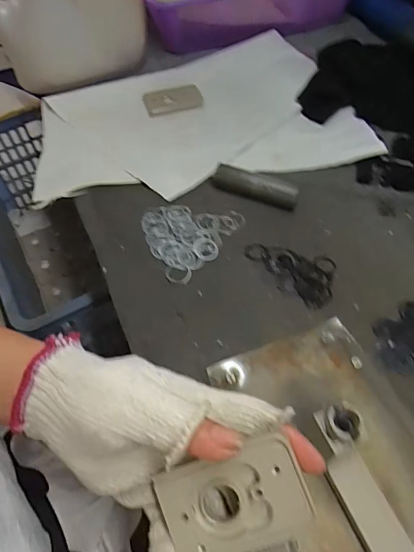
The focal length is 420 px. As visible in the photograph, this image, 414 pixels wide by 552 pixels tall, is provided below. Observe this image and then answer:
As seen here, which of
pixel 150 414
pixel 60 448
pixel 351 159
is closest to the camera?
pixel 150 414

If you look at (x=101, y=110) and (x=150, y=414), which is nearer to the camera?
(x=150, y=414)

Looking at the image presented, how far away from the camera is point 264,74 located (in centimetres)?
55.5

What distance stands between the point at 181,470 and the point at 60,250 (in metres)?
0.72

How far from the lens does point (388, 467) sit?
0.919 ft

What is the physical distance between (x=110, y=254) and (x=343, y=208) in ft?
0.80

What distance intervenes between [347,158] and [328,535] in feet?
1.20

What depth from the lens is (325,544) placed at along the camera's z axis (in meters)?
0.26

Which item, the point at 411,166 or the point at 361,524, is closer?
the point at 361,524

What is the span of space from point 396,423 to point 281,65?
46.7 cm

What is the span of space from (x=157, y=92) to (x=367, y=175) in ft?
0.96

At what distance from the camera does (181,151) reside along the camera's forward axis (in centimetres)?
48.0

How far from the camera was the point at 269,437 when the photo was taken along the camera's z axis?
22.9cm

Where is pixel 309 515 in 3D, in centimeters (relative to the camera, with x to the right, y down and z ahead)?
(5.2, 12.3, 22.4)

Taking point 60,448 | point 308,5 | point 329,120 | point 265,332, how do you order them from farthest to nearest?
1. point 308,5
2. point 329,120
3. point 265,332
4. point 60,448

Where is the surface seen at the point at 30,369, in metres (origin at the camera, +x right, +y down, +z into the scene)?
(-0.100, 0.053, 0.236)

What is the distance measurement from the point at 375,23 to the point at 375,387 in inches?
26.72

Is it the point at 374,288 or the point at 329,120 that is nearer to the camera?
the point at 374,288

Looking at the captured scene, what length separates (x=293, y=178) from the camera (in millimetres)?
458

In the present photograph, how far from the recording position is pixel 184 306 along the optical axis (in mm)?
372

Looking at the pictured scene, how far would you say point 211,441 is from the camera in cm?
20.3

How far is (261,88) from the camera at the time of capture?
0.55m

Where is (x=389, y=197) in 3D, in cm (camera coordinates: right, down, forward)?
(19.3, -8.4, 44.1)
